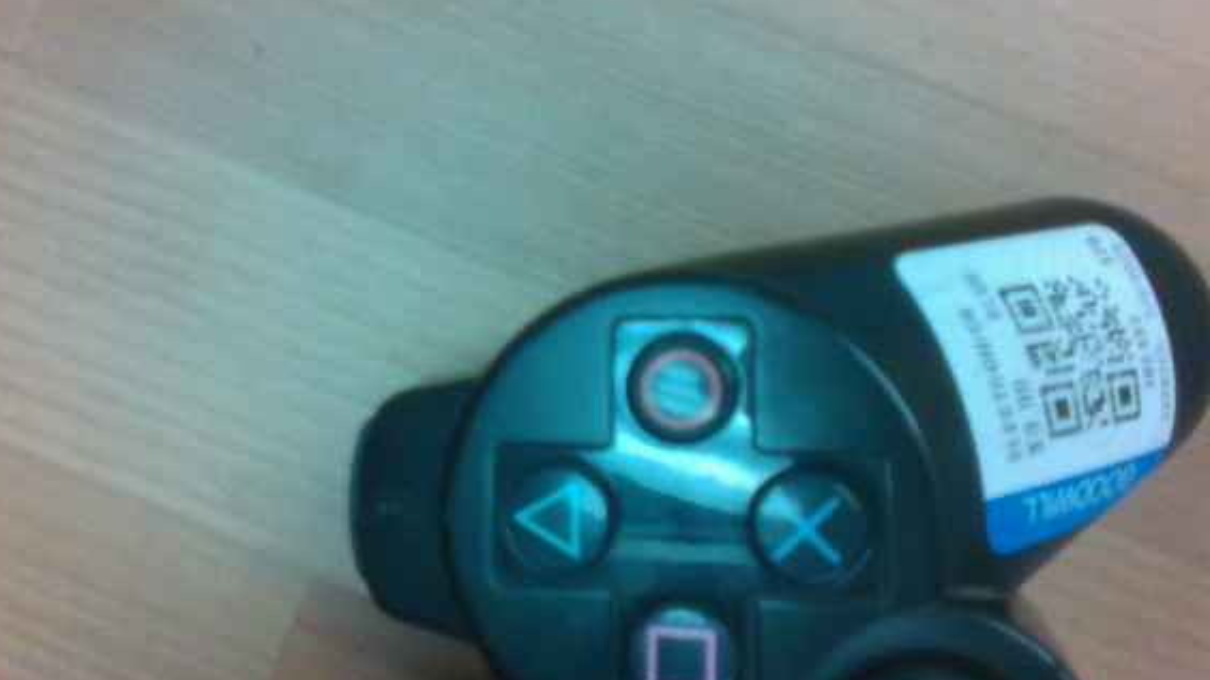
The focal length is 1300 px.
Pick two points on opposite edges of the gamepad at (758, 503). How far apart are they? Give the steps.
Physical size ≈ 7.7 cm
Endpoints: (352, 503), (1114, 503)
Apparent size = 1114 - 352 = 762 px
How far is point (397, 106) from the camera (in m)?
0.17
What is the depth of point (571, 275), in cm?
16.5
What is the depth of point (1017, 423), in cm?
12.3
